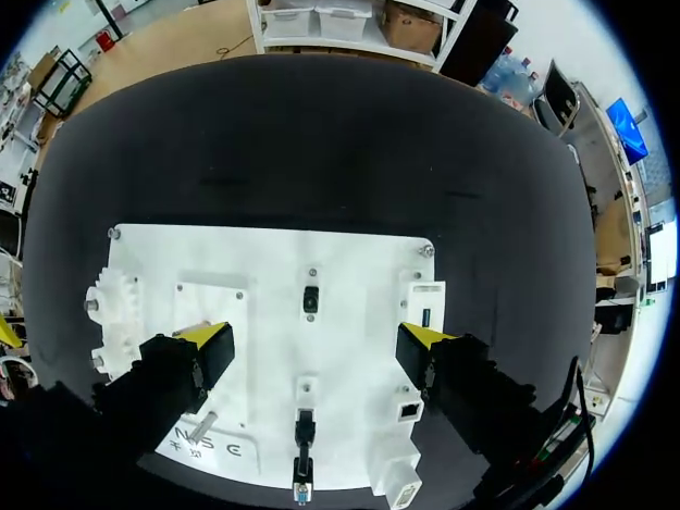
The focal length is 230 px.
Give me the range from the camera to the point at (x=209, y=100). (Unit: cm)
17.0 centimeters
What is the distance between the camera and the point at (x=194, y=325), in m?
0.140 meters
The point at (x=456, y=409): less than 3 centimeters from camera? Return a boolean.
False
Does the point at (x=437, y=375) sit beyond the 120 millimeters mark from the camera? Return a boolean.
False
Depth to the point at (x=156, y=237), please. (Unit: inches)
5.8 inches
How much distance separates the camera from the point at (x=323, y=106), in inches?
7.1 inches
